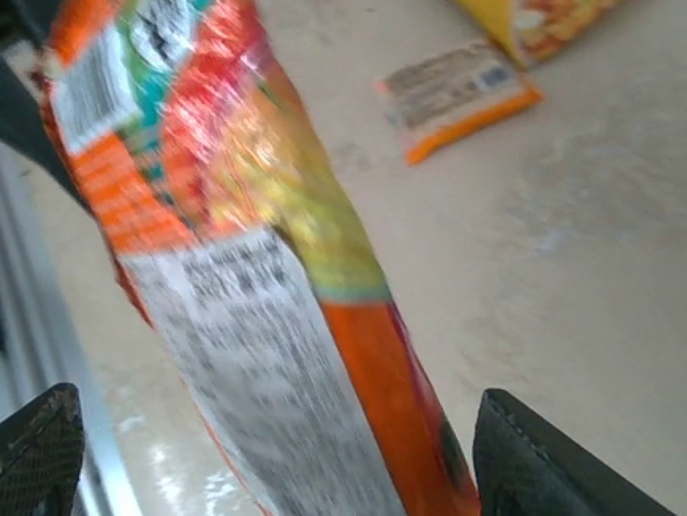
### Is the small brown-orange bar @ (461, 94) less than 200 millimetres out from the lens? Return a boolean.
false

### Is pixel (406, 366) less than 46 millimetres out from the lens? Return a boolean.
false

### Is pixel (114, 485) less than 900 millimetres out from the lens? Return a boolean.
true

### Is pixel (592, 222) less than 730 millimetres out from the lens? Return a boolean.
true

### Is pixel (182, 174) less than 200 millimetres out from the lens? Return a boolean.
true

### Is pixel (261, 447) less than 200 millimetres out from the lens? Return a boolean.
true

